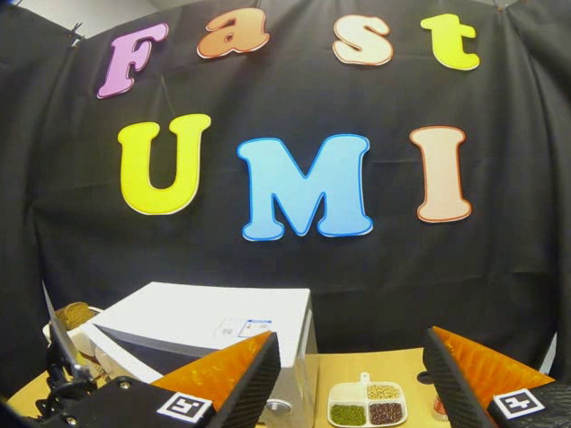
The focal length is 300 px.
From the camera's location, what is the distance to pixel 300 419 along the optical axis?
0.398 metres

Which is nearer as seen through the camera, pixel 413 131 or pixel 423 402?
pixel 423 402

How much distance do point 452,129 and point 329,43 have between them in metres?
0.534

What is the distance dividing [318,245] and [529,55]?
4.111 feet

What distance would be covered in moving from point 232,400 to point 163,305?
0.583 meters

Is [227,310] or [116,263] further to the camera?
[116,263]

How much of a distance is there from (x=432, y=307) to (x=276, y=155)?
2.413ft

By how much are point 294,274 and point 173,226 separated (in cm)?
40.3

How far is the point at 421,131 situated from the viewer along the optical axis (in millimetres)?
806

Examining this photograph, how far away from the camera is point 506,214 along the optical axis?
2.568 feet

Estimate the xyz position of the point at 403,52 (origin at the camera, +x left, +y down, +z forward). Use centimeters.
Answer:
(-37.2, -64.4, 80.5)

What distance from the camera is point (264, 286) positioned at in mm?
851

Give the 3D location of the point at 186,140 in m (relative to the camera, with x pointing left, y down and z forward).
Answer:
(0.316, -0.251, 0.845)

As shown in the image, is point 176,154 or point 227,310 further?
point 176,154

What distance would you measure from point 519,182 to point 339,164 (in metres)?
0.642

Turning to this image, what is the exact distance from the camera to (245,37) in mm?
829

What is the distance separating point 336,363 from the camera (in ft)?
2.314

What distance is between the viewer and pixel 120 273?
83.1 centimetres

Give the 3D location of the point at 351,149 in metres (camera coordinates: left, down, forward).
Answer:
(-0.187, -0.215, 0.818)

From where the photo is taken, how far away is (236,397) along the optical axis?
0.083m

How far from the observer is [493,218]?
0.801 metres
